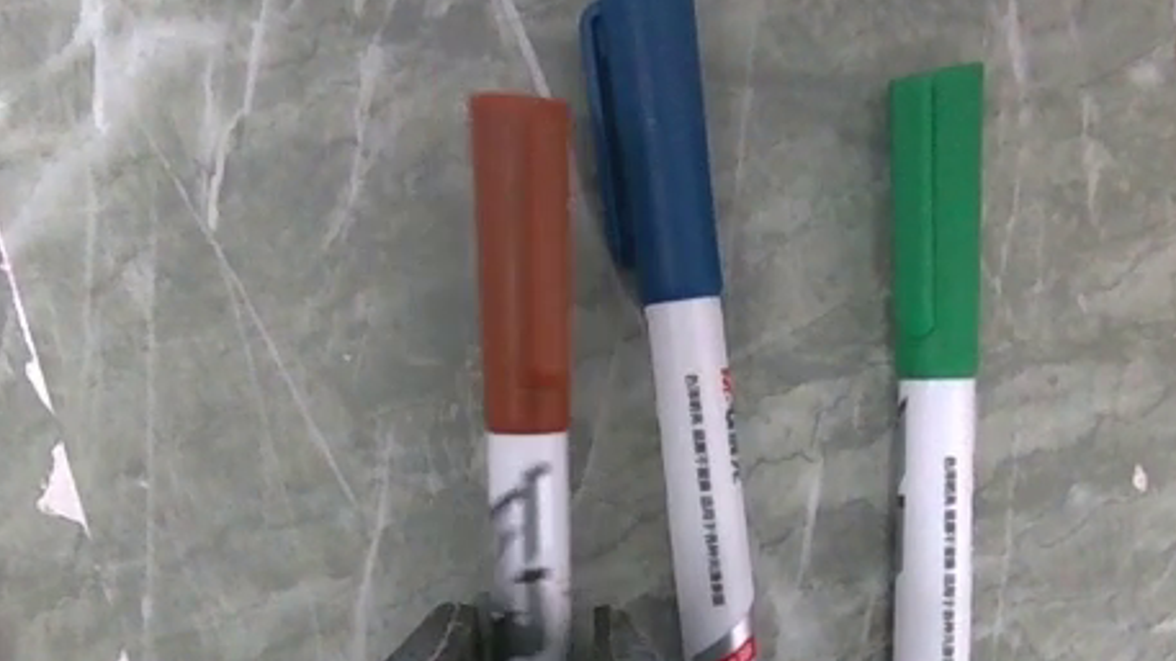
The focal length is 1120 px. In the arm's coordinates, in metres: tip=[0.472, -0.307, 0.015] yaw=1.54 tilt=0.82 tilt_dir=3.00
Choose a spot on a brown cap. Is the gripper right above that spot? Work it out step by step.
Brown cap: at (521, 127)
Where the gripper would land: (538, 625)
Error right in the picture ≈ -0.004 m
Error up in the picture ≈ 0.063 m
Picture right, in the arm's axes = (cos(yaw), sin(yaw)) = (cos(1.54), sin(1.54)) = (0.031, 1.000)
Picture up, in the arm's axes = (-sin(yaw), cos(yaw)) = (-1.000, 0.031)
Move = error right × picture right + error up × picture up = -0.004 × (0.031, 1.000) + 0.063 × (-1.000, 0.031) = (-0.063, -0.002) m
Target = tip + move = (0.472, -0.307) + (-0.063, -0.002) = (0.409, -0.309) m
Distance to move = √((-0.063)² + (-0.002)²) = 0.063 m
Lined up (within 0.02 m)? 0.063 ≥ 0.02, so no
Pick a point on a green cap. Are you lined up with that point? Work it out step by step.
Green cap: at (937, 104)
Where the gripper would land: (538, 625)
Error right in the picture ≈ 0.050 m
Error up in the picture ≈ 0.069 m
Picture right, in the arm's axes = (cos(yaw), sin(yaw)) = (cos(1.54), sin(1.54)) = (0.031, 1.000)
Picture up, in the arm's axes = (-sin(yaw), cos(yaw)) = (-1.000, 0.031)
Move = error right × picture right + error up × picture up = 0.050 × (0.031, 1.000) + 0.069 × (-1.000, 0.031) = (-0.067, 0.052) m
Target = tip + move = (0.472, -0.307) + (-0.067, 0.052) = (0.405, -0.255) m
Distance to move = √((-0.067)² + 0.052²) = 0.085 m
Lined up (within 0.02 m)? 0.085 ≥ 0.02, so no
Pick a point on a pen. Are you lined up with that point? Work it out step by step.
Pen: at (636, 24)
Where the gripper would land: (538, 625)
Error right in the picture ≈ 0.011 m
Error up in the picture ≈ 0.076 m
Picture right, in the arm's axes = (cos(yaw), sin(yaw)) = (cos(1.54), sin(1.54)) = (0.031, 1.000)
Picture up, in the arm's axes = (-sin(yaw), cos(yaw)) = (-1.000, 0.031)
Move = error right × picture right + error up × picture up = 0.011 × (0.031, 1.000) + 0.076 × (-1.000, 0.031) = (-0.076, 0.013) m
Target = tip + move = (0.472, -0.307) + (-0.076, 0.013) = (0.396, -0.294) m
Distance to move = √((-0.076)² + 0.013²) = 0.077 m
Lined up (within 0.02 m)? 0.077 ≥ 0.02, so no
